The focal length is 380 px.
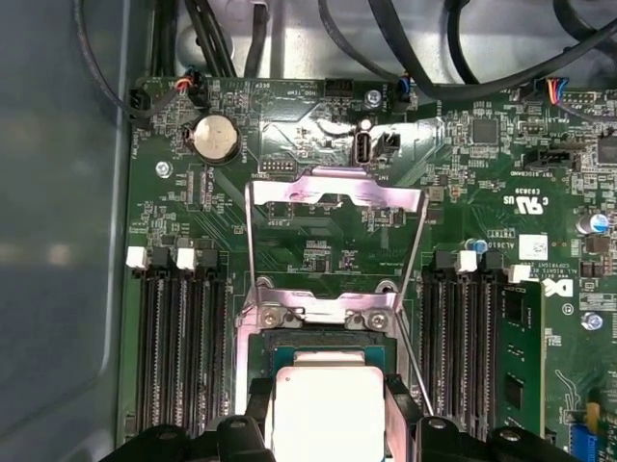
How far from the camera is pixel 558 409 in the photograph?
16.9 centimetres

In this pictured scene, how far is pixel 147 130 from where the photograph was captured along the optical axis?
17.5 centimetres

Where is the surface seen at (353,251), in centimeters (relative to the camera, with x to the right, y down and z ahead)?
(2.1, 0.7, 17.2)

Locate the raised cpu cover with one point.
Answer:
(377, 189)

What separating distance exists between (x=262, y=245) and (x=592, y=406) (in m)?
0.157

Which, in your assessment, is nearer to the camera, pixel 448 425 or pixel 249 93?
pixel 448 425

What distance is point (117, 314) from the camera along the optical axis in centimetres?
16.7

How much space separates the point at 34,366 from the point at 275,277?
92 millimetres

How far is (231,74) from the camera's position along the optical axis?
0.616ft

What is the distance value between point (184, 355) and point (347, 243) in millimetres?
87

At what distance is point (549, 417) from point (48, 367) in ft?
0.666

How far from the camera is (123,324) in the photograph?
0.168 metres

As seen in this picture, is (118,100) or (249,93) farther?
(249,93)

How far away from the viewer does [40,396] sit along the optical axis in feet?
0.406

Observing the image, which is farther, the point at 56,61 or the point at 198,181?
the point at 198,181

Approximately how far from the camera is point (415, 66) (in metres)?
0.143

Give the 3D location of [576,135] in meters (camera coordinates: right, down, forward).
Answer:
(0.125, -0.046, 0.175)

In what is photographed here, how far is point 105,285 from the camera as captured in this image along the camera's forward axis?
161 millimetres
